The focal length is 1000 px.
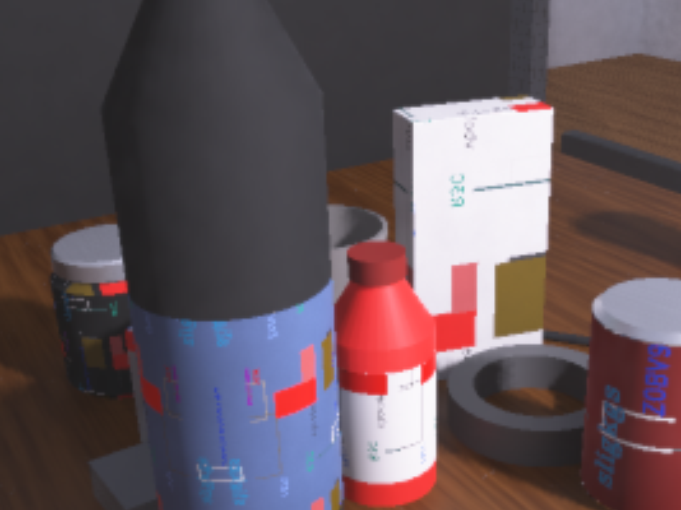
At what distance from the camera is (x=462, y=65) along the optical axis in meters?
1.17

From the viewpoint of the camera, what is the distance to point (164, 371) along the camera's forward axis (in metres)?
0.41

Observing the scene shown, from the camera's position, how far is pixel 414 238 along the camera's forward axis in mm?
612

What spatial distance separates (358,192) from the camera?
1.03 metres

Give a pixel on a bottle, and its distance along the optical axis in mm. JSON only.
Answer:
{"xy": [228, 276], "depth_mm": 385}

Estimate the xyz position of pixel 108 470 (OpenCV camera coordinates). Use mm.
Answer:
(-125, 116, 534)

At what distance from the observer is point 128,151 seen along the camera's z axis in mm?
378

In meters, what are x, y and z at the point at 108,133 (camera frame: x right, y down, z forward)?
(-0.089, -0.046, 0.387)

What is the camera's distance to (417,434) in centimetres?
51.9

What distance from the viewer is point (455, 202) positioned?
61.1cm

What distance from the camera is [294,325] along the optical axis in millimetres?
404
